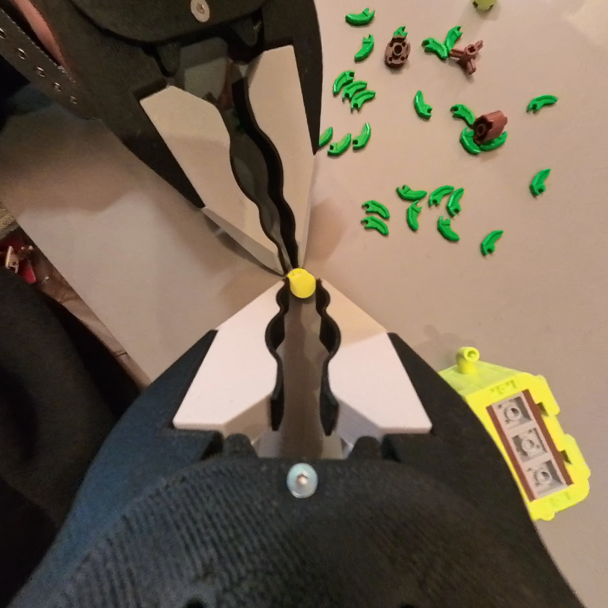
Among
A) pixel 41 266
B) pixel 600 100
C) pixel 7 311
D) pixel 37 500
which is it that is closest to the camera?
pixel 37 500

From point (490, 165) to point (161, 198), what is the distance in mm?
221

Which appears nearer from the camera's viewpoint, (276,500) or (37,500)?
(276,500)

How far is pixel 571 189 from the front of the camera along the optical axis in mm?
167

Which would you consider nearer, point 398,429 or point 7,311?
point 398,429

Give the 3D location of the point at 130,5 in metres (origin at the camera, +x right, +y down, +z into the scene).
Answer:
(-0.052, -0.090, 0.077)

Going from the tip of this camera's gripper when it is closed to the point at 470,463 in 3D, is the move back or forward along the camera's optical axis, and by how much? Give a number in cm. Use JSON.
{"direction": "back", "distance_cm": 9.6}

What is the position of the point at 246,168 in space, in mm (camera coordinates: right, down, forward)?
(-39, -92, 174)

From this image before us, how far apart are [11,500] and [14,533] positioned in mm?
17

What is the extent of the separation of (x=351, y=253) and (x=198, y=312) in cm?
10.9

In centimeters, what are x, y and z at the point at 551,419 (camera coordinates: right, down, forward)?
(11.9, 5.5, 12.3)

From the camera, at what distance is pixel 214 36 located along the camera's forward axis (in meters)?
0.097

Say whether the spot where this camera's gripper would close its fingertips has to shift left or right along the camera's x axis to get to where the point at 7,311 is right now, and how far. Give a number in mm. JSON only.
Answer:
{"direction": "left", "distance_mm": 164}

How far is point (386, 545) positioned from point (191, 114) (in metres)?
0.140

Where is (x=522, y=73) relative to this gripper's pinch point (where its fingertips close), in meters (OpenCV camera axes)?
(0.147, -0.140, 0.018)

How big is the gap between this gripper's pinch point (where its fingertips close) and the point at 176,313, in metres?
0.090

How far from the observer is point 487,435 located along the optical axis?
62mm

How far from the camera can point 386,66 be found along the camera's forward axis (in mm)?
174

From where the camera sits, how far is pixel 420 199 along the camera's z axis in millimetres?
169

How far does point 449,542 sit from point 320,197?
0.171m

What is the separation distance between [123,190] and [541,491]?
0.968 feet

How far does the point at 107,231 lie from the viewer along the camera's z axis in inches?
6.83

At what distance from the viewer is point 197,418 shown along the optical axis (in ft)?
0.213

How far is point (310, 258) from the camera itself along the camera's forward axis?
170mm

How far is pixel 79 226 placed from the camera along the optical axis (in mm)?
174

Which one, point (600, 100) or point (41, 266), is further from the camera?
point (41, 266)

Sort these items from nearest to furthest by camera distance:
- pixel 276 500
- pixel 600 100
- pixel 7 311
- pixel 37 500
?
pixel 276 500, pixel 37 500, pixel 7 311, pixel 600 100
